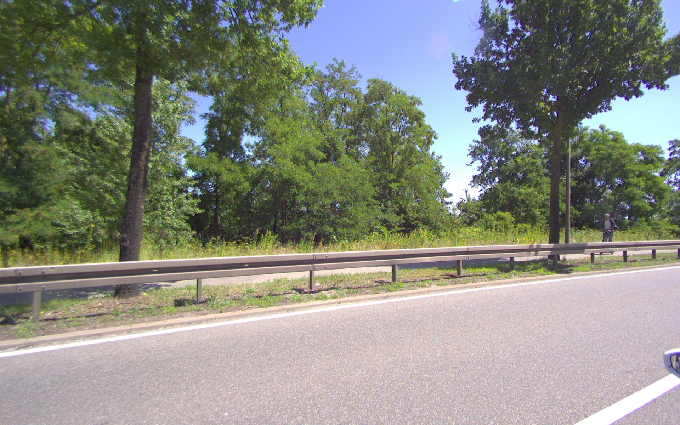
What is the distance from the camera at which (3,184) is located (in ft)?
44.0

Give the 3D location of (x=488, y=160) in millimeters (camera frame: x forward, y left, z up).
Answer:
(31762, -13331, 4781)

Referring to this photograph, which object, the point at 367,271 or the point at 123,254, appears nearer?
the point at 123,254

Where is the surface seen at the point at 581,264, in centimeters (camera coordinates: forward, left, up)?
(1007, -690, -136)

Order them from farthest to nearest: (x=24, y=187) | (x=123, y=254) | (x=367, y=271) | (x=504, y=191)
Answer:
1. (x=504, y=191)
2. (x=24, y=187)
3. (x=367, y=271)
4. (x=123, y=254)

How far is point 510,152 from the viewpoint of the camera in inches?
1227

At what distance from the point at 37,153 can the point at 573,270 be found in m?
19.1

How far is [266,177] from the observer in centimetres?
1741

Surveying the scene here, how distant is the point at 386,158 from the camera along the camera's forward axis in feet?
86.8

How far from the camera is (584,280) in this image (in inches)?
321

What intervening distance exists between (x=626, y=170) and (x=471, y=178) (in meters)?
13.1

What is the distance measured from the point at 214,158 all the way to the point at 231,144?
2.50 meters

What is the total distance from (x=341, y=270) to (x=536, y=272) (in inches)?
199

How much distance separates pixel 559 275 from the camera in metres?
8.70

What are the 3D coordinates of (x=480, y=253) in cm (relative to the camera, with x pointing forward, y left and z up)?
(854, -338, -89)

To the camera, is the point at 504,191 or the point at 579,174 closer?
the point at 504,191

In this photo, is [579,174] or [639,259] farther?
[579,174]

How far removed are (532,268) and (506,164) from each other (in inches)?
895

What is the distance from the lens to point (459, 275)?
8.16 metres

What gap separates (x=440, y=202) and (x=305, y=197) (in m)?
17.0

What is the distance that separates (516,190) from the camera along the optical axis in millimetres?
27252

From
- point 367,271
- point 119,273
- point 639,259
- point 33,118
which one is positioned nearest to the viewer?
point 119,273

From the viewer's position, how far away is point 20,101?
19.2 meters
